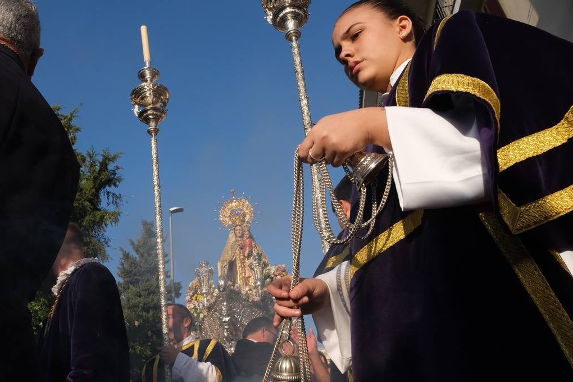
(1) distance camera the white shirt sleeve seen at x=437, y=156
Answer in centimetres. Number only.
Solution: 104.4
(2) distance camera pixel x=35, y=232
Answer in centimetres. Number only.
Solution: 108.2
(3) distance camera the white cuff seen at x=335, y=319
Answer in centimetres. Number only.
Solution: 126.0
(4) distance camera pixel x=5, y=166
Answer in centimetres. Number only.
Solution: 106.1
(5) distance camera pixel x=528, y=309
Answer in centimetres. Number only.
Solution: 100.4
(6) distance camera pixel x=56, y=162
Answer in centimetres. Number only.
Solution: 110.8
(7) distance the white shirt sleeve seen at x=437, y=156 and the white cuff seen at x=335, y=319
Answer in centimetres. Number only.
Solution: 43.2
